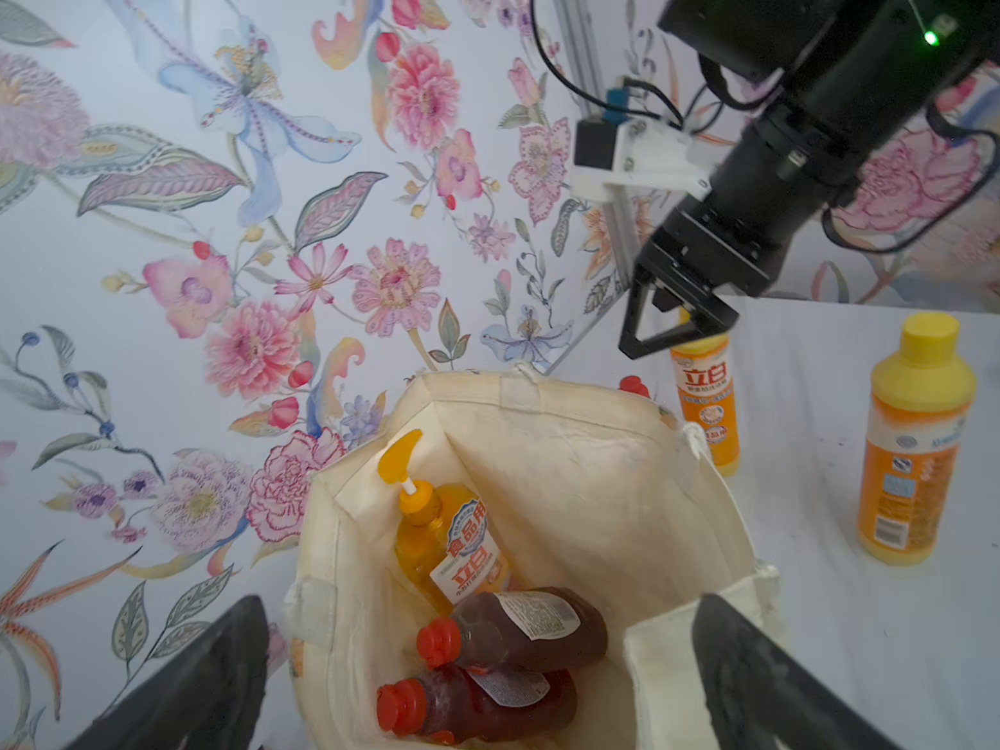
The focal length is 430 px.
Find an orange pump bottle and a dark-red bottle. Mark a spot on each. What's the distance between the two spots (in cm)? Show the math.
Orange pump bottle: pixel (451, 555), depth ≈ 38.2 cm
Dark-red bottle: pixel (438, 705), depth ≈ 30.7 cm
Gap across the image ≈ 7.1 cm
Depth gap = 38.2 - 30.7 = 7.5 cm
Distance = sqrt(gap across the image^2 + depth gap^2) = sqrt(7.1^2 + 7.5^2) = 10.3 cm
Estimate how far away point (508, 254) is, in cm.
77.8
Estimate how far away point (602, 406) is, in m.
0.331
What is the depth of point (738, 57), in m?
0.195
